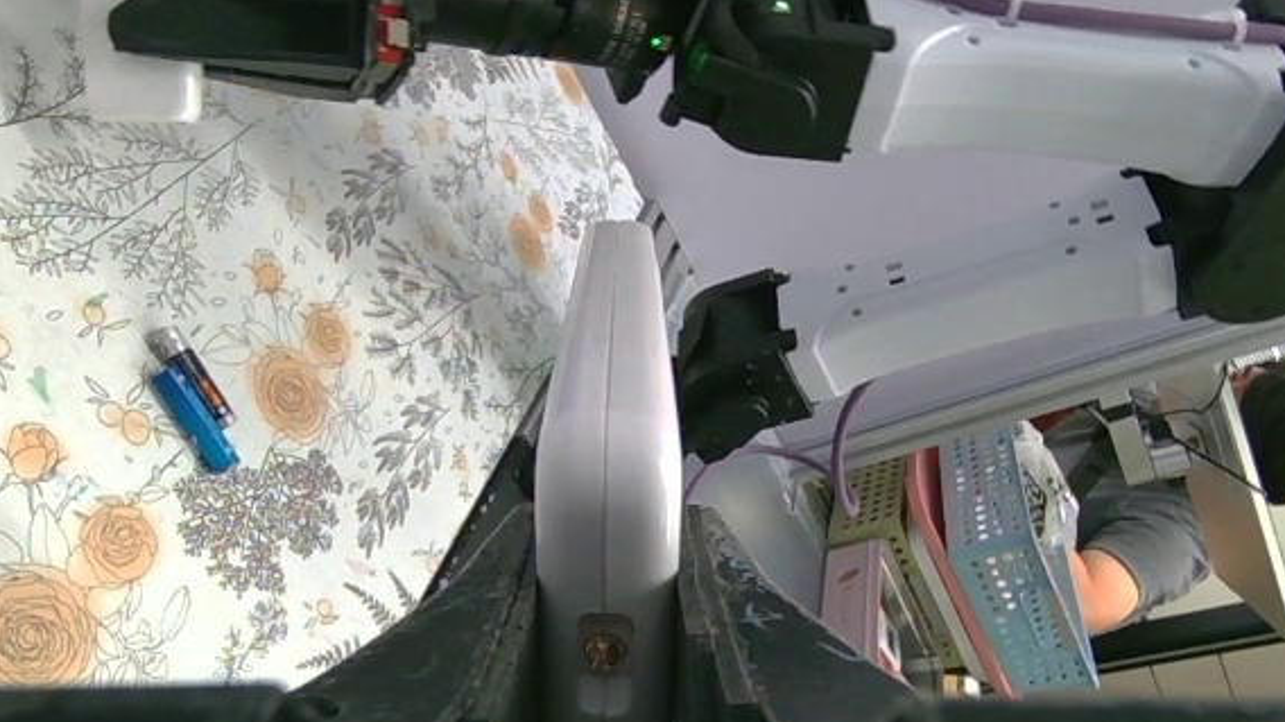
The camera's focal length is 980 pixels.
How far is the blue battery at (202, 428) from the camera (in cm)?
34.9
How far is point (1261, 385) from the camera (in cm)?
107.4
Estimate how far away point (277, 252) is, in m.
0.428
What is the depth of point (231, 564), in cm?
35.6
